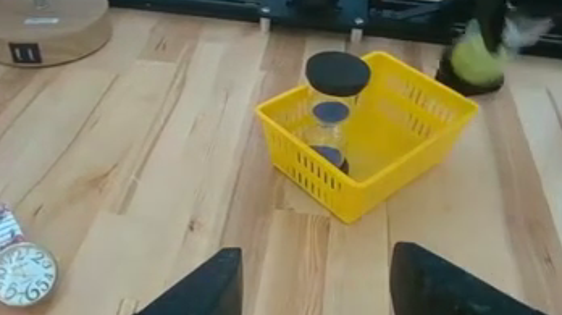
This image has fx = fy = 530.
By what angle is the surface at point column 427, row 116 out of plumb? 12°
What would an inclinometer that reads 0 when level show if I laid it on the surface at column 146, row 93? 0°
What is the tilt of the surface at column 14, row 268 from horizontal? 24°
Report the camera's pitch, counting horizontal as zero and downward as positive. 42°
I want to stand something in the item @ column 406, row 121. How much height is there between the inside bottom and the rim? 56 millimeters
